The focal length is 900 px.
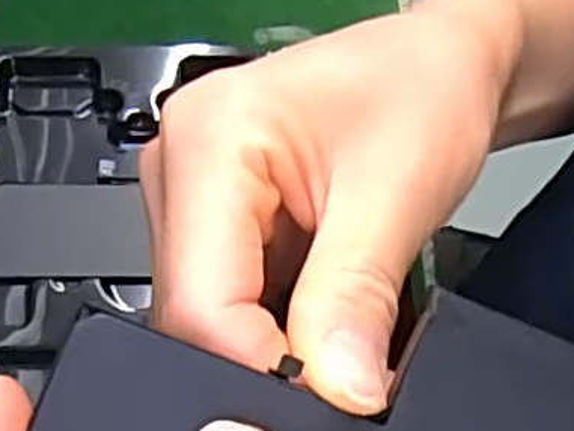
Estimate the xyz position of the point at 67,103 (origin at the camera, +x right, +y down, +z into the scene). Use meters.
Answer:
(-0.075, -0.038, 0.295)

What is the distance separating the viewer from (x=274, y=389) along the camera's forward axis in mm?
162

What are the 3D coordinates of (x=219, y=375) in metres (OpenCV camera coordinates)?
(-0.013, 0.028, 0.159)

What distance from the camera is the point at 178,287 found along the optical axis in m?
0.170

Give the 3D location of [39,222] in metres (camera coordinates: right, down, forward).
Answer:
(-0.078, 0.002, 0.274)

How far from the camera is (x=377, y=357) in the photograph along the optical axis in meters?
0.169

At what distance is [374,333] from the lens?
0.571 feet

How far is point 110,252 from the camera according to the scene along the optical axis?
0.892 feet

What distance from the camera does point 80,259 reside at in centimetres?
27.0

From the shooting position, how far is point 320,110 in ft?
0.627

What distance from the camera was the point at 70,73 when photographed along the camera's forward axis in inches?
11.66

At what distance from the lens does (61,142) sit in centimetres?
29.0
